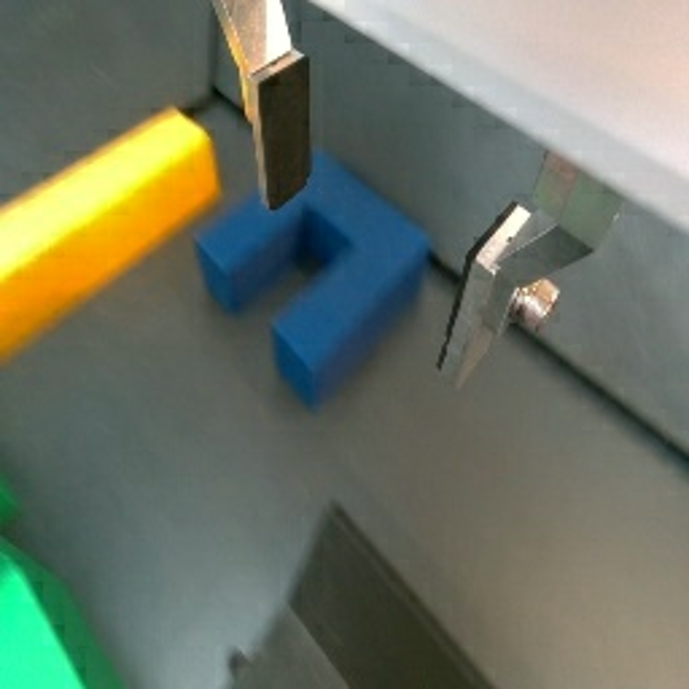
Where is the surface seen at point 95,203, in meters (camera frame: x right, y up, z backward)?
(-0.143, 0.064, -0.247)

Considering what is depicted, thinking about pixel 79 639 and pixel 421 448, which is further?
pixel 421 448

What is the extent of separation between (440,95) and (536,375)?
5.83 inches

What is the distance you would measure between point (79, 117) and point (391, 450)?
11.38 inches

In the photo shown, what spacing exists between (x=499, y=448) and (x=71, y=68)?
347 millimetres

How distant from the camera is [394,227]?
0.835 ft

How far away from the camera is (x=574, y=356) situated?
0.239m

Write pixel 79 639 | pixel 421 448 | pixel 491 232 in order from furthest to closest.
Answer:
1. pixel 421 448
2. pixel 79 639
3. pixel 491 232

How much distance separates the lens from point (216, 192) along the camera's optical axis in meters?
0.309

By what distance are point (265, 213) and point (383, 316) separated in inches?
3.40

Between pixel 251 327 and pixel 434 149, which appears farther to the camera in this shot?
pixel 434 149

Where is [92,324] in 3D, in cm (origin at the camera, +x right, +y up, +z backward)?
(-14.7, 1.1, -25.2)

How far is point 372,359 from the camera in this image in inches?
9.70

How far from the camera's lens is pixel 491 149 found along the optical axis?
0.857 ft

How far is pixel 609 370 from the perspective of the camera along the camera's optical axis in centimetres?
23.1

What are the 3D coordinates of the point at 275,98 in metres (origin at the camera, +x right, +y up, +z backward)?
(-0.021, 0.065, -0.145)

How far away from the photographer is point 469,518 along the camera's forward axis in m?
0.204

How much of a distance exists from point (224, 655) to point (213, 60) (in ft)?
1.145

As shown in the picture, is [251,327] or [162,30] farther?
[162,30]

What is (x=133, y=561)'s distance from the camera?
190 mm

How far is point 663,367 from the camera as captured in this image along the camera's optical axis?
0.722 ft

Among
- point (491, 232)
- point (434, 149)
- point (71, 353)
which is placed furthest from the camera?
point (434, 149)

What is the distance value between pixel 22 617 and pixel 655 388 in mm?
290
